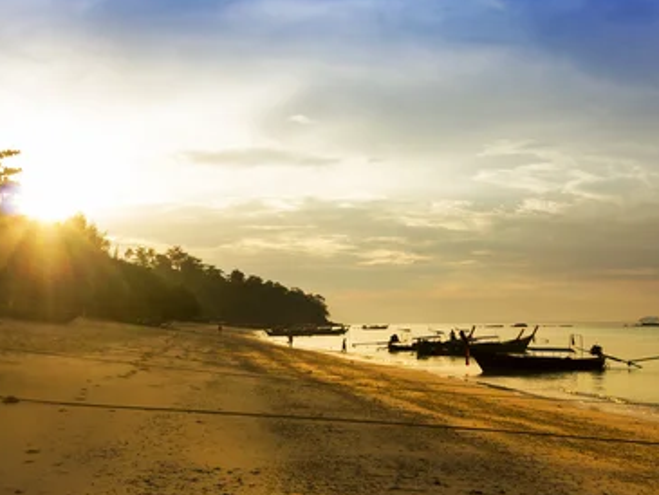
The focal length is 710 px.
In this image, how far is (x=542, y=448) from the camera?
14439 millimetres

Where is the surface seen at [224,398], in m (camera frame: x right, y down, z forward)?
(-2.63, 3.83, 18.65)

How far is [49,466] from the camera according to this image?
9.36 metres

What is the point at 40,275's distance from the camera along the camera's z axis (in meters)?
46.0

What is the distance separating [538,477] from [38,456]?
23.7 feet

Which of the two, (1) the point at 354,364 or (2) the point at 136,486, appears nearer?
(2) the point at 136,486

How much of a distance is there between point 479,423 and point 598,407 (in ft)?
52.8

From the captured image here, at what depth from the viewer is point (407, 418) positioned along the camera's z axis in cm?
1787

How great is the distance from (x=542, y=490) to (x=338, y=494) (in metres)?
3.08

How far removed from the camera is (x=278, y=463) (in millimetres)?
10845

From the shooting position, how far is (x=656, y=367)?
73.7m

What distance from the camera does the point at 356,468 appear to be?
35.9 ft

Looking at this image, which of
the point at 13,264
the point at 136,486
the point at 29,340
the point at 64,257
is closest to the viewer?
the point at 136,486

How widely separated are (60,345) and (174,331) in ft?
143

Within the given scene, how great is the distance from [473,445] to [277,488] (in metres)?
6.08

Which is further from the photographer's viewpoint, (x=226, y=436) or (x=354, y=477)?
(x=226, y=436)

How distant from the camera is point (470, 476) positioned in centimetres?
1086

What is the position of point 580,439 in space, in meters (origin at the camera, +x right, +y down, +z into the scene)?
(5.92, 4.53, 16.65)

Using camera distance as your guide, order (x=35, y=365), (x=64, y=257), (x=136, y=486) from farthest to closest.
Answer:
(x=64, y=257) → (x=35, y=365) → (x=136, y=486)

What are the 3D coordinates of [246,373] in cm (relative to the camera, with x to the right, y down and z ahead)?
(-321, 491, 2864)

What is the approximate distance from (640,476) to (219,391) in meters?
11.8

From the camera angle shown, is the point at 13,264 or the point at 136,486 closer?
the point at 136,486

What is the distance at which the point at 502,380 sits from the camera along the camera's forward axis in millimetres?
52028
